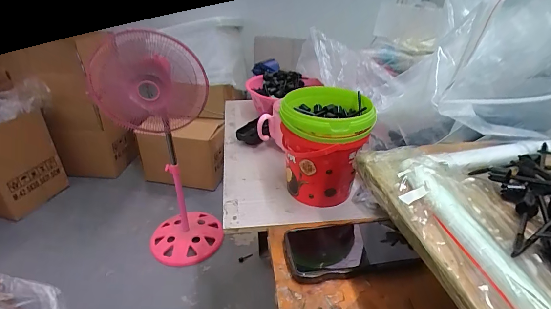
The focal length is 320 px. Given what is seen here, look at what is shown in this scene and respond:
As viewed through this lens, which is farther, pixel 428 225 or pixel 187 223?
pixel 187 223

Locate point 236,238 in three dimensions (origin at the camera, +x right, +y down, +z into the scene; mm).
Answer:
(-166, 358, 1359)

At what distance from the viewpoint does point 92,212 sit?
1594mm

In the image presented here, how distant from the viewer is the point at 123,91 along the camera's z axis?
1.036 meters

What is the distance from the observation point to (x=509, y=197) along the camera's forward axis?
29.3cm

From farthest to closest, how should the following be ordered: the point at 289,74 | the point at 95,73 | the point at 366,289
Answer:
the point at 95,73 > the point at 289,74 > the point at 366,289

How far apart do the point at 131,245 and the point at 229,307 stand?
0.609 meters

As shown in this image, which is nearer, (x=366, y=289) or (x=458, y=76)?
(x=366, y=289)

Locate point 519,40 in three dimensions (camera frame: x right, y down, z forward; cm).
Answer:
(37.6, -17.5, 48.8)

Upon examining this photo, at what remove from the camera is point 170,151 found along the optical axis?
47.67 inches

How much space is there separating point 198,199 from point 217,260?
436mm

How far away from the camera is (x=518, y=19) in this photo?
1.568ft

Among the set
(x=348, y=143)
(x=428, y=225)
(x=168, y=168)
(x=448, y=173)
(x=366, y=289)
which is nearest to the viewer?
(x=428, y=225)

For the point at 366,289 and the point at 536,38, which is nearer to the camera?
the point at 366,289

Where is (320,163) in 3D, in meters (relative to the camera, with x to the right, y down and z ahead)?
(0.063, 0.012, 0.443)

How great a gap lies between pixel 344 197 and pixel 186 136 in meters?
1.161

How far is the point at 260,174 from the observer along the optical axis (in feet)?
1.861

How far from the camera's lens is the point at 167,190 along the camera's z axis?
170.4cm

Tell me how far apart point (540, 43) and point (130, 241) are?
1.549 m

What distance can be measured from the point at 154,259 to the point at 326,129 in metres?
1.211

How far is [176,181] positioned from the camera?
1318mm

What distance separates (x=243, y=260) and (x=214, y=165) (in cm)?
51.2

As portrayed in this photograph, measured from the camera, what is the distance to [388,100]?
0.527 metres
